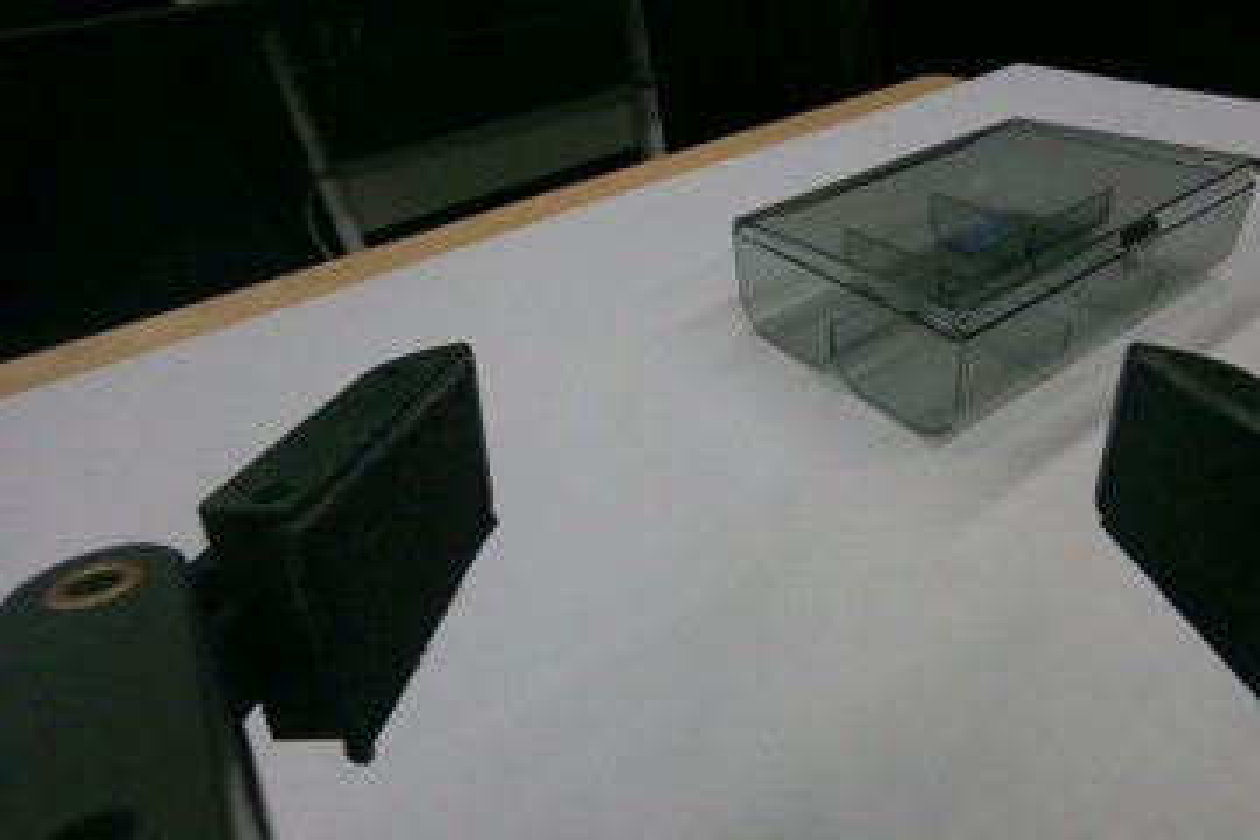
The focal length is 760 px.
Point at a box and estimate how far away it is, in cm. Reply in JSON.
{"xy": [1083, 253], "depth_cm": 25.9}
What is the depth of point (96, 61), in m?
1.314
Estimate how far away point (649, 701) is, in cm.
19.5
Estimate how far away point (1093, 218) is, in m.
0.327
